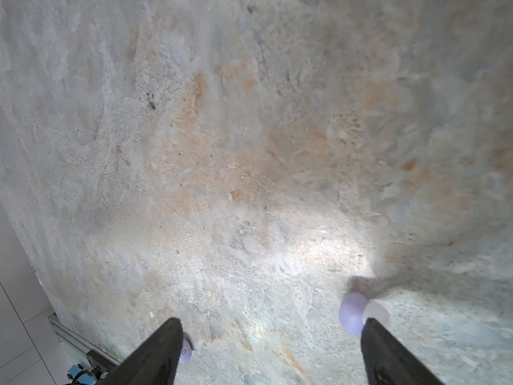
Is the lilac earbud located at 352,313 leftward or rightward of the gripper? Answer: right
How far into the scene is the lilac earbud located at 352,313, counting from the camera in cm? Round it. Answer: 11cm
